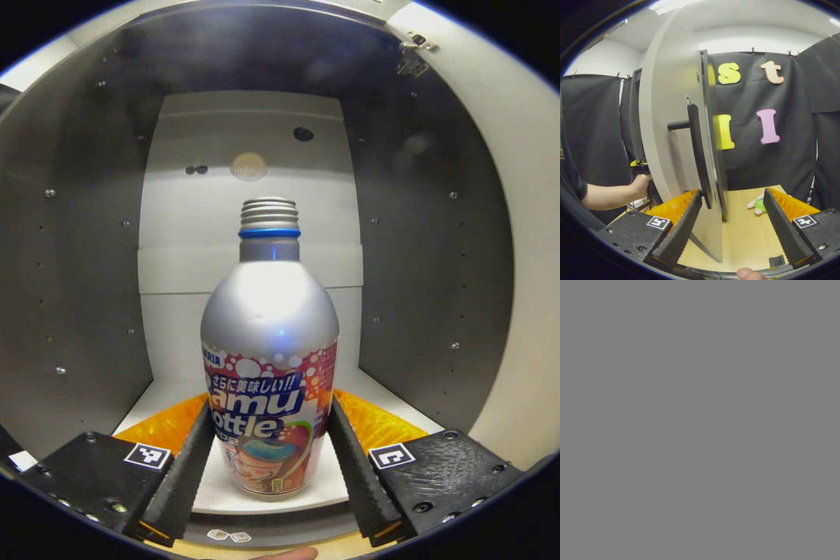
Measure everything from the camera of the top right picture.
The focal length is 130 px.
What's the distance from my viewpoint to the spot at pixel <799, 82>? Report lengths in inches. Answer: Roughly 28.5 inches.
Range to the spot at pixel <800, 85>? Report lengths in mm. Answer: 729 millimeters or so.
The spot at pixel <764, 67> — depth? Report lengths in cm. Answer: It's 80.8 centimeters away.
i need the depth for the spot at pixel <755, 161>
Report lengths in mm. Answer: Around 909 millimeters.
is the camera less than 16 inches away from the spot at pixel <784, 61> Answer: no
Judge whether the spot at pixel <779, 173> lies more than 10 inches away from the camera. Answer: yes
